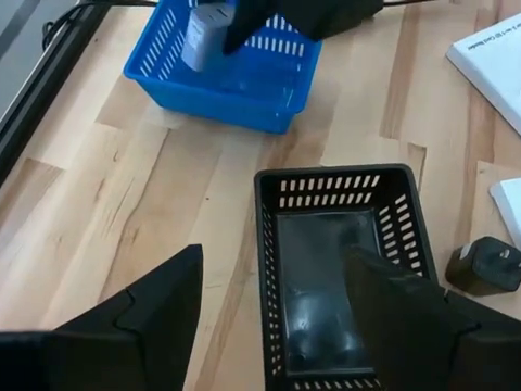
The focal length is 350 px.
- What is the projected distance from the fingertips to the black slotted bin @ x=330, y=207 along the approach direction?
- Around 173 mm.
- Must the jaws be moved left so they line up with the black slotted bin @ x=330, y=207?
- No.
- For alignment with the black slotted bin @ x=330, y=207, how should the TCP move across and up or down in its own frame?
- Right by 61 mm, down by 50 mm.
